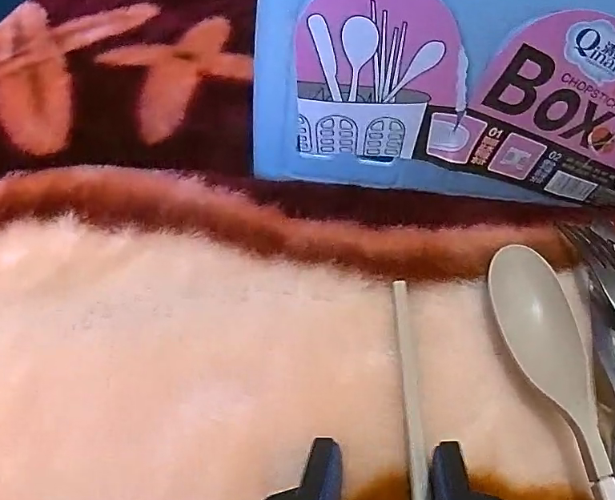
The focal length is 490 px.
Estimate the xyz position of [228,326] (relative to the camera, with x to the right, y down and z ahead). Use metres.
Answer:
(-0.023, 0.021, 0.139)

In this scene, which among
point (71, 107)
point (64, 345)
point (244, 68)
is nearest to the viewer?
point (64, 345)

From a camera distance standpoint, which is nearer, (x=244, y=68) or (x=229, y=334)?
(x=229, y=334)

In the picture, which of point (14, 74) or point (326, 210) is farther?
point (14, 74)

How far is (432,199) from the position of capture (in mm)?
181

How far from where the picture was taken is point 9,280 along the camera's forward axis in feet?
0.477

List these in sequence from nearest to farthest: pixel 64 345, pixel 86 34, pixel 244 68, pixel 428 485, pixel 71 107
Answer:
pixel 428 485, pixel 64 345, pixel 71 107, pixel 244 68, pixel 86 34

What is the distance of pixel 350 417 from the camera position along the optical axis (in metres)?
0.125

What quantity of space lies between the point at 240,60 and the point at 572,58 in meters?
0.157

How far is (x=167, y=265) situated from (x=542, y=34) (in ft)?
0.448

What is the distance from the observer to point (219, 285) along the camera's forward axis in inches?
5.81

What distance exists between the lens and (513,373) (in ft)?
0.443

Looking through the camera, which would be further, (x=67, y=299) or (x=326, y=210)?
(x=326, y=210)

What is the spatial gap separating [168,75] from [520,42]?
160 millimetres

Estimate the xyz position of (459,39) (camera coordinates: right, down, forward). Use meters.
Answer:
(0.043, -0.066, 0.137)

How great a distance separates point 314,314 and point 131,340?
0.054 meters

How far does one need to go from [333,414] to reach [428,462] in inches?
1.11

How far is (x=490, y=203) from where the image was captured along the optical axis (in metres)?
0.184

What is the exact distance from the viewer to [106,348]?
0.132 m

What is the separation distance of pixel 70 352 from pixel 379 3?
133 millimetres

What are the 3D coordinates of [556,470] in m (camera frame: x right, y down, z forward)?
(0.069, 0.061, 0.116)

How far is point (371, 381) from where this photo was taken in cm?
13.1

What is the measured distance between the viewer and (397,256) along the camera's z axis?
159mm
